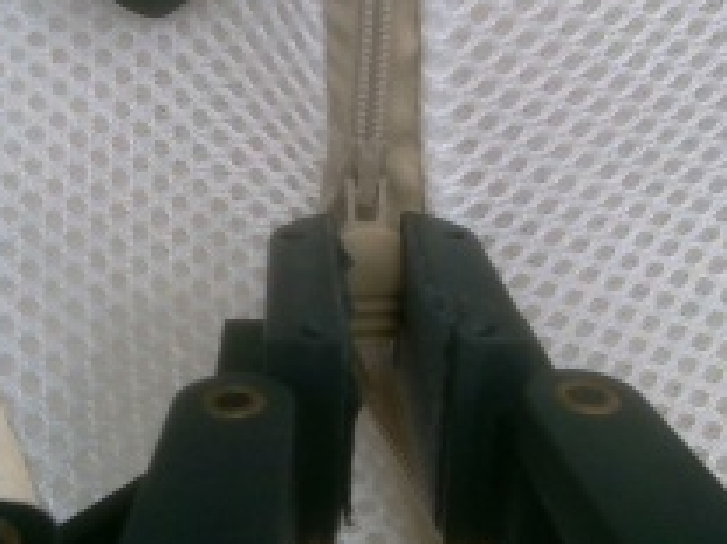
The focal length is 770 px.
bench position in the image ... No bench visible.
the point at [57, 500] z-depth (millimetres) ... 118
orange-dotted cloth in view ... False.
